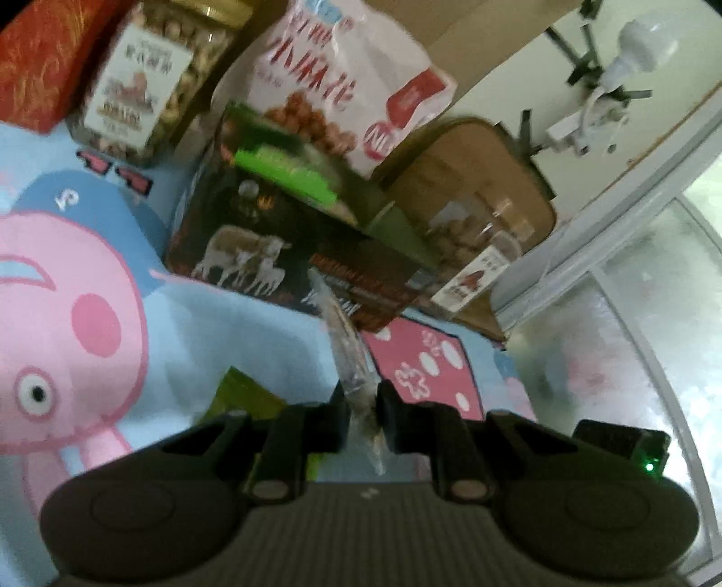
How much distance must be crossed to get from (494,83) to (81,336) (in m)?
0.489

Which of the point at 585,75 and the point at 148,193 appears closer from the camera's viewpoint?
the point at 148,193

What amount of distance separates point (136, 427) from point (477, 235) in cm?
34.7

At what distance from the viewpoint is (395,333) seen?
1.084ft

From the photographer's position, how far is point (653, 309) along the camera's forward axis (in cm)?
47.1

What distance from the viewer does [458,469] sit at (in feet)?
0.214

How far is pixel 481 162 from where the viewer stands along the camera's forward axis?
0.428 m

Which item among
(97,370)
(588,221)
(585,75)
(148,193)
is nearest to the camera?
(97,370)

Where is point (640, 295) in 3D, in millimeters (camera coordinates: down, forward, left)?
(-29, 496, -526)

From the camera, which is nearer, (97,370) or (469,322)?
(97,370)

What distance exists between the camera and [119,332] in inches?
5.21

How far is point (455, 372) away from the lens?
37.3 cm

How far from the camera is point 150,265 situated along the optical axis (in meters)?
0.169

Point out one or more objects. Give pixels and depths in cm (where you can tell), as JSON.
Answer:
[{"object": "red box", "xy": [36, 58]}, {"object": "nut jar", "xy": [148, 86], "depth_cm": 15.8}, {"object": "green packet", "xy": [239, 397], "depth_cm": 16.7}, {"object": "seed packet", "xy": [347, 361]}, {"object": "pink-white snack bag", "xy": [344, 90], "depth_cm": 25.6}, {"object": "cartoon blanket", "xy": [90, 293], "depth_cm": 12.8}]

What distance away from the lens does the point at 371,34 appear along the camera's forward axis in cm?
23.6

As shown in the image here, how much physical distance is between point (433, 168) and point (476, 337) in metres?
0.260

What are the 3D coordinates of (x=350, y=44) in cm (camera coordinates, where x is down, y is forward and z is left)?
(-23.7, 23.1, 1.7)

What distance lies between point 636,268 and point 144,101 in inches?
30.67
